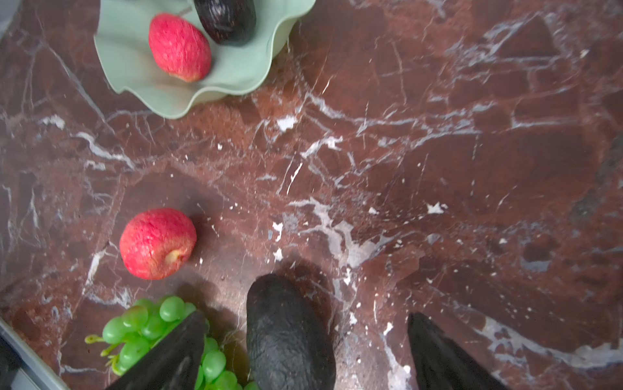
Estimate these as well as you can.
Quick one: depth of the surface at (448, 192)? Round it.
Answer: 7 inches
does the surface at (473, 247) sit closer to the lens than the surface at (254, 97) does
Write 1 for yes and 0 for no.
Answer: 1
Less than 20 inches from the camera: is that where the surface at (518, 29) is? Write 1 for yes and 0 for no.
Answer: 1
Quick check: how far is the surface at (473, 247) from the surface at (384, 373)? Round it.
Answer: 5 inches
So how far away from us is the surface at (384, 373) in this picture? Round it.
Answer: 7 inches
Can you tell how far the surface at (391, 166) is from the camera? Round it.
Answer: 8 inches
Report the depth value at the surface at (431, 135). Round it.
Answer: 8 inches
